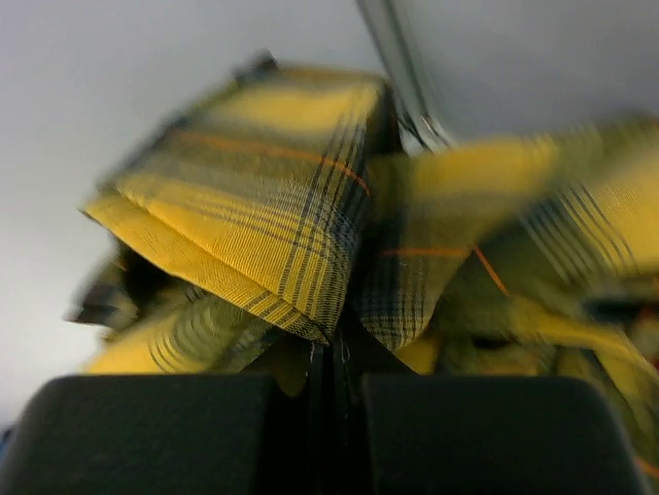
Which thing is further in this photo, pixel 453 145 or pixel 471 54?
pixel 453 145

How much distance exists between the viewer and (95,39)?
24.7 centimetres

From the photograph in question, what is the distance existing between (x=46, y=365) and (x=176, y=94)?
13.86 inches

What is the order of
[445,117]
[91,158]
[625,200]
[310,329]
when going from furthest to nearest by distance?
[445,117], [91,158], [625,200], [310,329]

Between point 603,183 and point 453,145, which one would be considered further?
point 453,145

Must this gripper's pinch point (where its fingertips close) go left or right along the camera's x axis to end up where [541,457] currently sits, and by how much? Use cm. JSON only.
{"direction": "right", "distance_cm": 1.7}

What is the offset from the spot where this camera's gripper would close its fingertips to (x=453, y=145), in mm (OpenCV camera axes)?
(135, -137, 297)

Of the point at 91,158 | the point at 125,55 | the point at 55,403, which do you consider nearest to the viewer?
the point at 55,403

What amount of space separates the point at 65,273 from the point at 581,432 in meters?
0.430

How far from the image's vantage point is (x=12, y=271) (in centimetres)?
33.5

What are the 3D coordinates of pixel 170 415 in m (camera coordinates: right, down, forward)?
(-0.013, 0.013, 0.032)

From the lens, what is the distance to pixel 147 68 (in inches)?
10.89

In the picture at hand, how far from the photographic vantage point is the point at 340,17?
12.98 inches

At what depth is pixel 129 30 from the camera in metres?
0.254

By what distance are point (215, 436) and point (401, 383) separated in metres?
0.015

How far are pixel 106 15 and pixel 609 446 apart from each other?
1.007 ft

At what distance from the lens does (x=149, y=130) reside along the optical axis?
0.311 meters

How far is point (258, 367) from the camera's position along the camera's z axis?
83mm

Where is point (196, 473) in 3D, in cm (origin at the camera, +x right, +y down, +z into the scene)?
(-1.0, 1.6, 2.9)

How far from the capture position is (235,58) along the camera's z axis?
30.6 cm

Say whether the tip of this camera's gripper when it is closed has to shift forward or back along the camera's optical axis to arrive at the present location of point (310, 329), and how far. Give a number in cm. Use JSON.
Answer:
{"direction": "back", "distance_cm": 5.2}

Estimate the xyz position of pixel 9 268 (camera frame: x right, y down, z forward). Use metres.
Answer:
(-0.268, 0.014, 0.330)

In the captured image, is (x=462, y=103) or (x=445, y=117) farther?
(x=445, y=117)

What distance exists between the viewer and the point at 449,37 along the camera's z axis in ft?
0.942

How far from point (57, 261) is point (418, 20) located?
1.189ft

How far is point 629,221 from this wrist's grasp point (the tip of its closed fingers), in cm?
12.5

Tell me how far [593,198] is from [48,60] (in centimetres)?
30.4
